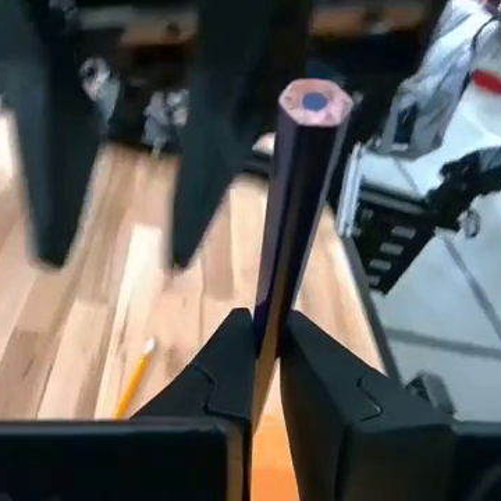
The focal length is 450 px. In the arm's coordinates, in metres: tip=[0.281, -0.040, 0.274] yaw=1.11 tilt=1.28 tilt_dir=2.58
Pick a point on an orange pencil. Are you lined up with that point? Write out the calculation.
Orange pencil: pixel (150, 343)
Going straight down, the gripper lands: below the picture
Gap right in the picture: about -0.007 m
Gap up in the picture: about 0.229 m
Picture right, in the arm's axes = (cos(yaw), sin(yaw)) = (cos(1.11), sin(1.11)) = (0.445, 0.896)
Picture up, in the arm's axes = (-sin(yaw), cos(yaw)) = (-0.896, 0.445)
Move = gap right * picture right + gap up * picture up = -0.007 * (0.445, 0.896) + 0.229 * (-0.896, 0.445) = (-0.208, 0.096) m
Target = tip + move = (0.281, -0.040) + (-0.208, 0.096) = (0.073, 0.056) m
Distance to move = sqrt((-0.208)^2 + 0.096^2) = 0.229 m
Lined up (within 0.02 m)? 0.229 >= 0.02, so no
